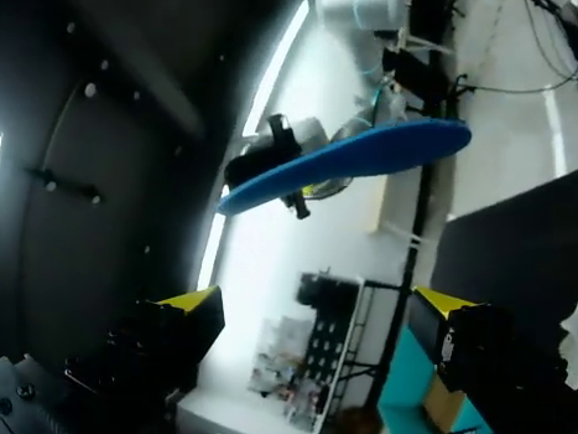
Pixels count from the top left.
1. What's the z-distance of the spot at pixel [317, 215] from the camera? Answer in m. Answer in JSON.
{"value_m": 3.18}
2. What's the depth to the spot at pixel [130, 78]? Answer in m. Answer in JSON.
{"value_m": 1.63}
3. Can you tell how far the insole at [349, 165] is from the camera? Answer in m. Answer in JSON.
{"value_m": 0.22}
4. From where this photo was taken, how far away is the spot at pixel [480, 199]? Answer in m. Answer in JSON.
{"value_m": 1.75}
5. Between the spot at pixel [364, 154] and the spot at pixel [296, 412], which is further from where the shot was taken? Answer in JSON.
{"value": "spot at pixel [296, 412]"}
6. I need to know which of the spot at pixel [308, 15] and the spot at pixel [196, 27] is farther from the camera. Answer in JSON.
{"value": "spot at pixel [308, 15]"}
